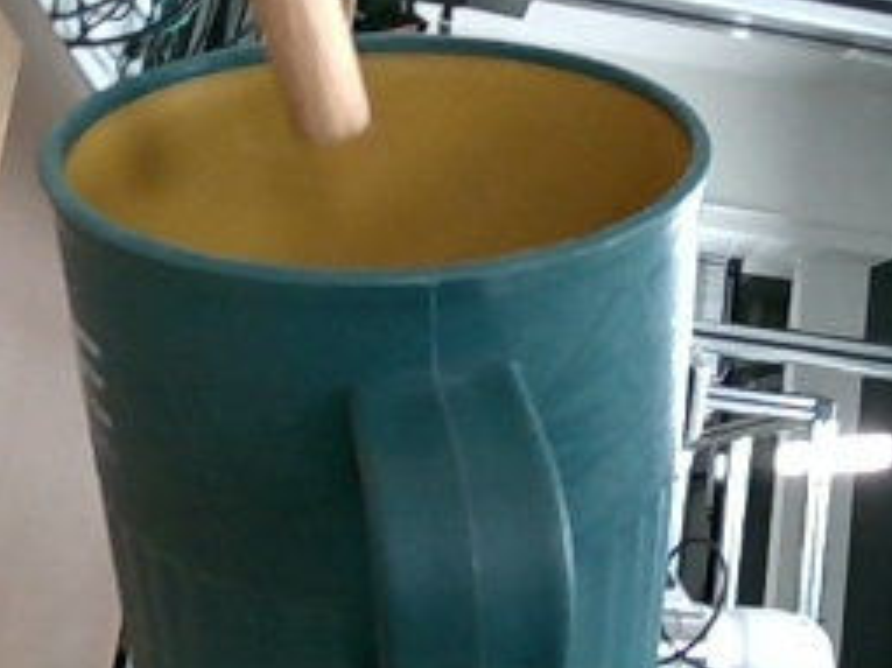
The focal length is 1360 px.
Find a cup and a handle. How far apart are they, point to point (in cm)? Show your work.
Cup: at (390, 354), depth: about 13.1 cm
Handle: at (452, 449), depth: about 12.6 cm
Gap across the image: about 1.1 cm
Depth gap = 13.1 - 12.6 = 0.5 cm
Total distance = sqrt(gap across the image^2 + depth gap^2) = sqrt(1.1^2 + 0.5^2) = 1.2 cm
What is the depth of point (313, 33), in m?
0.16
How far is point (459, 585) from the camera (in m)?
0.12
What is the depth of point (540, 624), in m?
0.12
